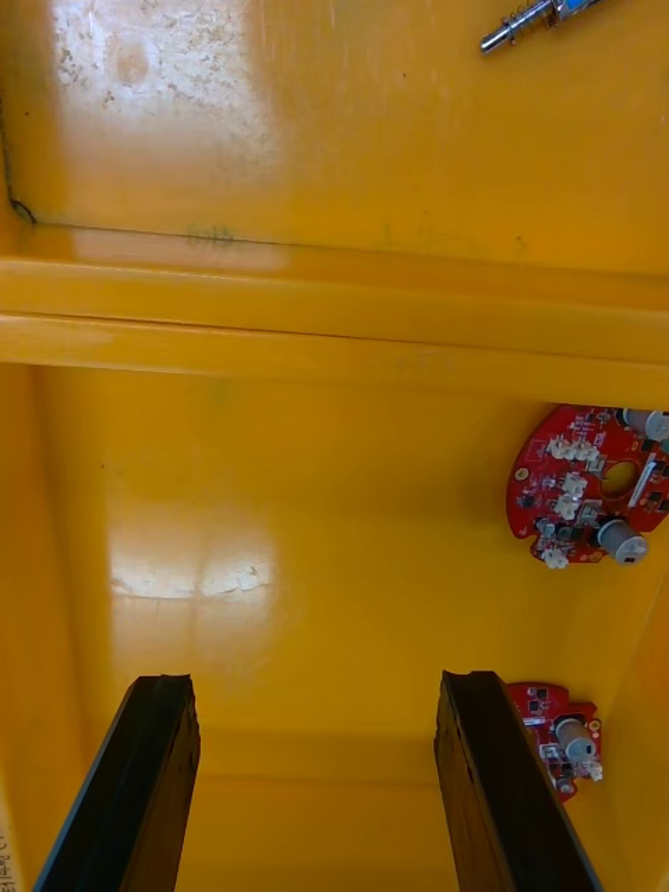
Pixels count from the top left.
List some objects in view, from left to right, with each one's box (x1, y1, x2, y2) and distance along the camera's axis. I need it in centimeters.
1. red circuit board: [507, 404, 669, 563], 23.5 cm
2. red circuit board: [507, 682, 602, 801], 30.3 cm

